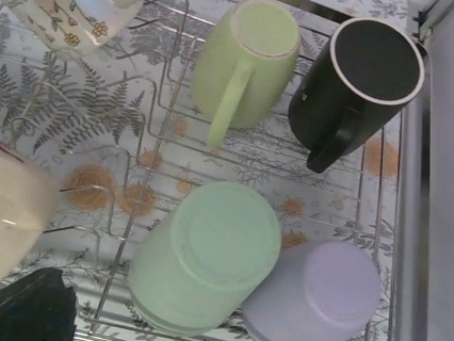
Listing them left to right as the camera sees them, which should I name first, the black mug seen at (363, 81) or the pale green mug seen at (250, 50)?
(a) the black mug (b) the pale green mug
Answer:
b
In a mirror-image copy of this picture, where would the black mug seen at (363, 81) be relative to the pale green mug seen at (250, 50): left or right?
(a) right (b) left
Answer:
b
